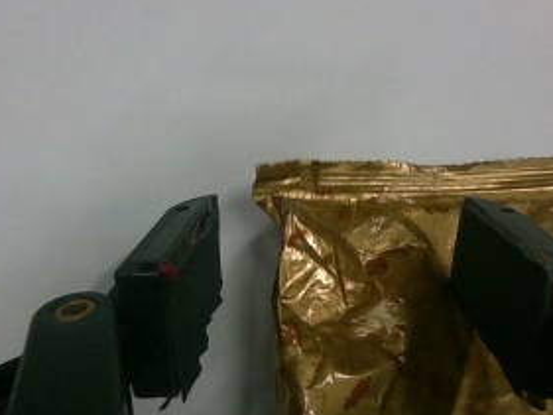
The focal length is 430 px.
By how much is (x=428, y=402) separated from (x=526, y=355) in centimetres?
2.1

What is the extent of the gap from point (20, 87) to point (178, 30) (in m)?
0.053

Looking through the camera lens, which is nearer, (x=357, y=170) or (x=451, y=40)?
(x=357, y=170)

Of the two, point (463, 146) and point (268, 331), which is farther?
point (463, 146)

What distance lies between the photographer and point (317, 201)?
0.090 meters

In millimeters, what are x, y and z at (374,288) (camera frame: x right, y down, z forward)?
(20, 16, 86)

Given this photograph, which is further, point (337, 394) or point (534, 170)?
point (534, 170)

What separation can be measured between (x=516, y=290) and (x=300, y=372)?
4.0 cm

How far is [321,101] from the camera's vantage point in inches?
5.65

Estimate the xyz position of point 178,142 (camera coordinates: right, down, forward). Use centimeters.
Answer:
(-2.9, -2.0, 13.1)

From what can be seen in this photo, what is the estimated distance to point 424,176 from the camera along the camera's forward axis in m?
0.095

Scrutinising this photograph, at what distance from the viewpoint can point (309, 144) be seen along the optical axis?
135mm

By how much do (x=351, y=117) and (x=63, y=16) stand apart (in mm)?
103

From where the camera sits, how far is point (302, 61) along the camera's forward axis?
15.1cm

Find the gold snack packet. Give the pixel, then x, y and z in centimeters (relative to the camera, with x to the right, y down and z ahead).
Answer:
(414, 303), at (2.8, 2.0, 8.6)

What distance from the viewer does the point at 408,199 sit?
9.4 centimetres

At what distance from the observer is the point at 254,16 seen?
0.158 metres

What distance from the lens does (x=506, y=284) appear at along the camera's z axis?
0.241ft
